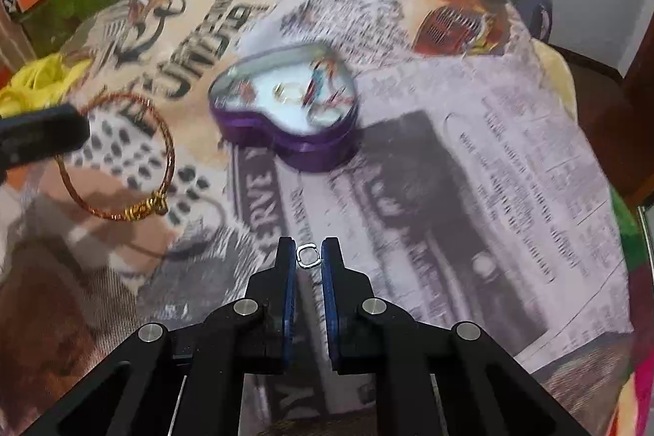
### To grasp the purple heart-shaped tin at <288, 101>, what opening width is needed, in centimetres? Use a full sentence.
A grasp on the purple heart-shaped tin at <288, 101> requires a jaw opening of about 9.0 cm.

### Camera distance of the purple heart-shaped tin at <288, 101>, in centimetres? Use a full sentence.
From the lens, the purple heart-shaped tin at <288, 101> is about 19.7 cm away.

